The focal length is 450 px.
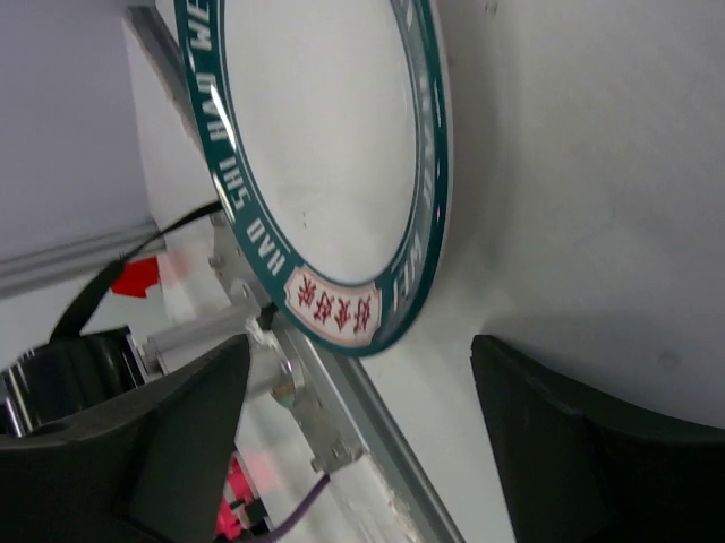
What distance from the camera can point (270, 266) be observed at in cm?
24.4

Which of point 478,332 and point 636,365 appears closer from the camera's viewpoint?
point 636,365

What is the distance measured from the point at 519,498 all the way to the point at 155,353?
22.8cm

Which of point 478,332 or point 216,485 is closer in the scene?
point 216,485

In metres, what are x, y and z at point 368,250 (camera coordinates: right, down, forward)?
(0.000, -0.009, 0.176)

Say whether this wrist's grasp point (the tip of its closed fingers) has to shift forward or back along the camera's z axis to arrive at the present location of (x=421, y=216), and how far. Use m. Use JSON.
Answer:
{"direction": "back", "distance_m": 0.019}

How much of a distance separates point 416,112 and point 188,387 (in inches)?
3.61

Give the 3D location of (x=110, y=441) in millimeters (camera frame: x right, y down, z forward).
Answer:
(-39, 25, 66)

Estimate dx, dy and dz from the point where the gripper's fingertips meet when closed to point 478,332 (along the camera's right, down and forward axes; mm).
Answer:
(39, -4, 0)

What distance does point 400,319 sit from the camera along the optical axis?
0.142 m

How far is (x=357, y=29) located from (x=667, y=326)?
11.8cm

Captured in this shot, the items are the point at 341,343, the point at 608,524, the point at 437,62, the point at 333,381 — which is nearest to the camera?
the point at 608,524

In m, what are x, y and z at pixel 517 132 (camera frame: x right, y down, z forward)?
(0.037, -0.036, 0.112)

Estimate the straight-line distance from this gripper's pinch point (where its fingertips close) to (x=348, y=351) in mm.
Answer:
37

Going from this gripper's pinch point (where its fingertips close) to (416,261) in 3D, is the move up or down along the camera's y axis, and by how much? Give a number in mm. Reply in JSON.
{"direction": "up", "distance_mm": 27}

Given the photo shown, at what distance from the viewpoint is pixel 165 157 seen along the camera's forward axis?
40.8 cm

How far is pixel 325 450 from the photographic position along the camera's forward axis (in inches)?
11.35

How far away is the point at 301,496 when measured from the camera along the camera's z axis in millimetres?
452

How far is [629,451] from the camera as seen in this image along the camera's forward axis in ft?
0.198

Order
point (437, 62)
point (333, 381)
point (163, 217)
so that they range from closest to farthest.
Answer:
point (437, 62)
point (333, 381)
point (163, 217)

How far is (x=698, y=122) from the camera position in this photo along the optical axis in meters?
0.080

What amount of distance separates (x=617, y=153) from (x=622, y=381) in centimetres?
5.7

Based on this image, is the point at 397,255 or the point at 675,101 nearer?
the point at 675,101

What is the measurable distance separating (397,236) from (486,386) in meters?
0.058

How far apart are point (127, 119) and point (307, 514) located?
0.444 metres

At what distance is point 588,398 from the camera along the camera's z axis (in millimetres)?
88

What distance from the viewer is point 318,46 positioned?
0.515ft
